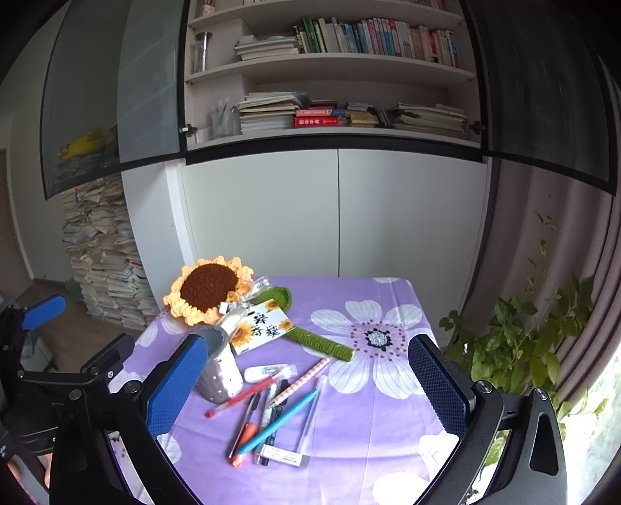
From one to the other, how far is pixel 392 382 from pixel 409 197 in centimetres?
56.3

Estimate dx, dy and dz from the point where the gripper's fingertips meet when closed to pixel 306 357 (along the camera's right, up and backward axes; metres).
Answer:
(-0.005, -0.114, -0.245)

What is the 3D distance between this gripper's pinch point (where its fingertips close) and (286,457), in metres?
0.20

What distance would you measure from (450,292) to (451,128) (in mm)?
630

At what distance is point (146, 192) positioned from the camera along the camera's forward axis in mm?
663

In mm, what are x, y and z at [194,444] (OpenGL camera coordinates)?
(-150, -235, -223)

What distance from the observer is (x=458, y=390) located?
0.207ft

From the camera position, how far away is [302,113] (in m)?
0.61

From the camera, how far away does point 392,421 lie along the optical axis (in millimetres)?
255

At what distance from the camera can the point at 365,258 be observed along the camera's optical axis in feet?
2.59

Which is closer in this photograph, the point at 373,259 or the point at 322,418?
the point at 322,418

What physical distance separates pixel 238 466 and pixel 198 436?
7.4 cm

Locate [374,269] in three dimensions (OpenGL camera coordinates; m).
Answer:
(0.227, -0.011, -0.805)

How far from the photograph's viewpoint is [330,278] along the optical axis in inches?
23.36

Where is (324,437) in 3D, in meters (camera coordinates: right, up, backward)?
(0.020, -0.216, -0.246)

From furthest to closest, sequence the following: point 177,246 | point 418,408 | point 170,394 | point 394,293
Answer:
point 177,246 > point 394,293 > point 418,408 > point 170,394

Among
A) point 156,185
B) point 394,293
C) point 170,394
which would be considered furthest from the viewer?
point 156,185

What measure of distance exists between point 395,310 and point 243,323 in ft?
0.98

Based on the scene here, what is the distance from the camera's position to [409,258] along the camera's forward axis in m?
0.77

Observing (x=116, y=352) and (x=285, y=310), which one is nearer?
(x=116, y=352)

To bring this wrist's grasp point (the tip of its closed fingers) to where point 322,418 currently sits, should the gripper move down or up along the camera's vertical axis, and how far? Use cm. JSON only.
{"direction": "down", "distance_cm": 16.6}

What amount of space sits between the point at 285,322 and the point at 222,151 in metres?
0.59

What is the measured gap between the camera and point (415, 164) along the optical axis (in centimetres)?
62.8

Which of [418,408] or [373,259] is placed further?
[373,259]

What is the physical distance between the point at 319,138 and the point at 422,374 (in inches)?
27.42

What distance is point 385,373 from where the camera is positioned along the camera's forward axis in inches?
13.10

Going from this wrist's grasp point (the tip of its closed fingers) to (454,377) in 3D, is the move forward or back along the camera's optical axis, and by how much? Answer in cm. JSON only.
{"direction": "back", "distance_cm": 6.0}
